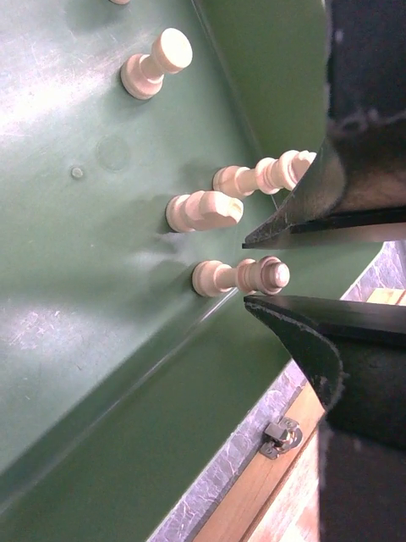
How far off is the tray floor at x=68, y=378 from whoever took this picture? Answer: 14.3 centimeters.
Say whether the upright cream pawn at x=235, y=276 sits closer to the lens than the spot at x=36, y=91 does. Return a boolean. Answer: False
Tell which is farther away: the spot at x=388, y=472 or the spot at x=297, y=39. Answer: The spot at x=297, y=39.
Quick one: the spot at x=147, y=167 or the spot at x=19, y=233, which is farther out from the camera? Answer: The spot at x=147, y=167.
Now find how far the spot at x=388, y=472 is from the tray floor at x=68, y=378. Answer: 13.4 centimeters.
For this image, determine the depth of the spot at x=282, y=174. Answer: 15.0 centimeters.
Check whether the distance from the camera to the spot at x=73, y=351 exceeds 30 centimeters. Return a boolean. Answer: False
